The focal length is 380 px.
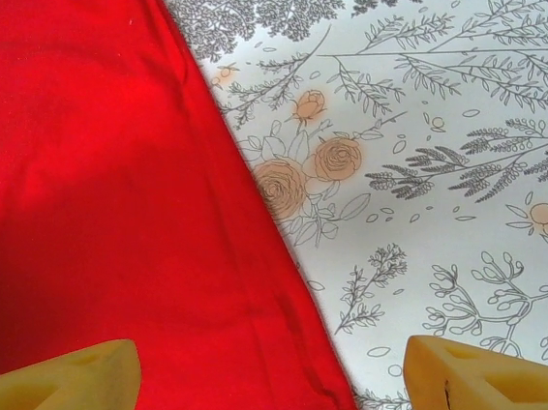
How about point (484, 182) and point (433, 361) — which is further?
point (484, 182)

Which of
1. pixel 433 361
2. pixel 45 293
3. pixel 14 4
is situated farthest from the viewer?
pixel 14 4

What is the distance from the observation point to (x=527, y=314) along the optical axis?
0.563ft

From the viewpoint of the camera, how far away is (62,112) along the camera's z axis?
29.1 cm

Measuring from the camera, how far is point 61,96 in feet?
0.970

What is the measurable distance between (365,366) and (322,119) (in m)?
0.138

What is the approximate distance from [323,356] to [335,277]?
0.041 metres

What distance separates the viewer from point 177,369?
0.216 m

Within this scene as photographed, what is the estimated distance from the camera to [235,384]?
20.4 centimetres

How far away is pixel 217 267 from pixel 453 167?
141mm

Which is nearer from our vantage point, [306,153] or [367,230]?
[367,230]

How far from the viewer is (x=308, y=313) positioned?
201 millimetres

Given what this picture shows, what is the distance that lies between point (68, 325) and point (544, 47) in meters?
0.324

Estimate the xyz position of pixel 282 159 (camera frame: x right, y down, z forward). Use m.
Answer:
(0.005, -0.028, 0.229)

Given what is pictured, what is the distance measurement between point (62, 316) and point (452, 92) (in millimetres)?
279

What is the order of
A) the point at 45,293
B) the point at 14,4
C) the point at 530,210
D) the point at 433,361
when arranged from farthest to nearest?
the point at 14,4
the point at 45,293
the point at 530,210
the point at 433,361

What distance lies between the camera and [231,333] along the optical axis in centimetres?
21.2

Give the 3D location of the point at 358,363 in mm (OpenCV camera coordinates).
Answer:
(43, 80, 189)

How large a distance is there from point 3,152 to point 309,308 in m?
0.277

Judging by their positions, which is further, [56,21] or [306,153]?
[56,21]

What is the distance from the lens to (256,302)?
21.2 centimetres

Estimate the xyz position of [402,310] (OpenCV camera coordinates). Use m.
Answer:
(0.064, 0.053, 0.188)

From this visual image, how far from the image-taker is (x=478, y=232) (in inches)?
7.32
